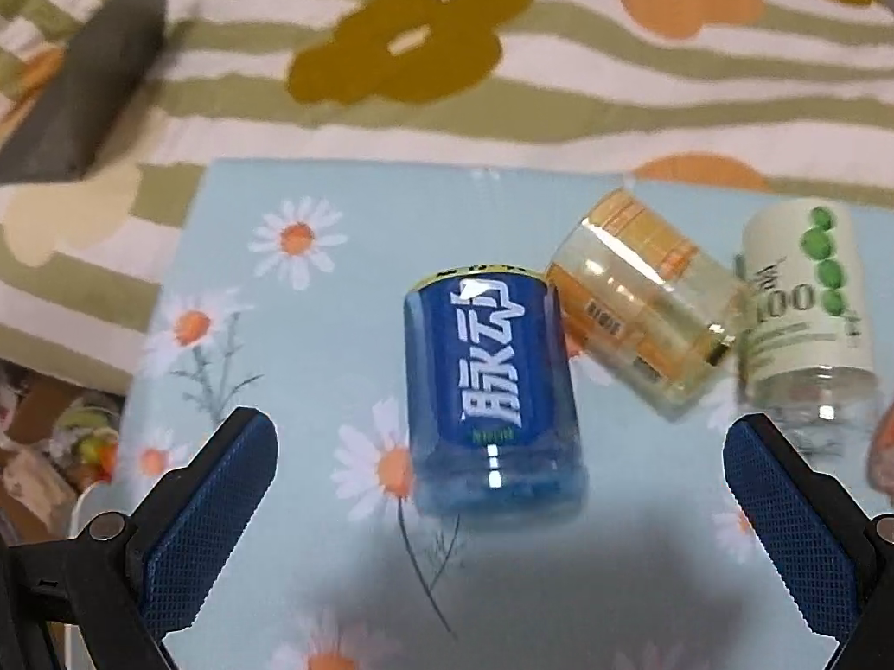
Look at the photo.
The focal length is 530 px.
**If the yellow cup located at (646, 313) must end up exactly halfway across the photo, which way does it travel, right or left?
A: left
B: right**
A

**Suppose a detector swapped the horizontal pixel positions of the yellow cup located at (646, 313) and the cream green-dotted cup located at (806, 313), with x growing rightward. Would the x-value it gives the yellow cup located at (646, 313) be too small or too large?
A: too small
B: too large**
B

**If the lens is focused on the dark laptop, should I tell the photographer to turn the focus farther or nearer to sharpen the cream green-dotted cup located at (806, 313)?
A: nearer
B: farther**
A

**If the cream green-dotted cup located at (806, 313) and the dark laptop were towed in a line straight toward the camera, would the dark laptop be in front?
A: yes
B: no**
B

**Printed on a clear overhead transparency and flipped over, which side of the dark laptop would the blue cup located at (490, 391) show up on, left or right?
A: right
B: left**
B

**If each object's y is its pixel distance from the top edge of the image, which is farther from zero, the yellow cup located at (646, 313) or the dark laptop?
A: the dark laptop
B: the yellow cup**
B

